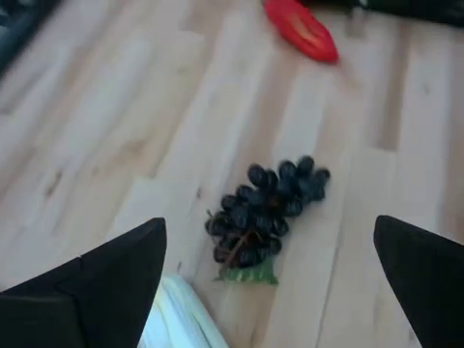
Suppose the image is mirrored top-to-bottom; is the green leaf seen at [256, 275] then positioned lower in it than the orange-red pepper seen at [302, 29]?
no
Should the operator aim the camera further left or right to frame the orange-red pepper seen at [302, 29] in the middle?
right
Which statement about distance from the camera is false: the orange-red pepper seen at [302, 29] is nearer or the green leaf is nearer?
the orange-red pepper is nearer
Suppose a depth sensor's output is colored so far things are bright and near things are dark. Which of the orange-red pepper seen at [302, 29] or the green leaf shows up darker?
the green leaf
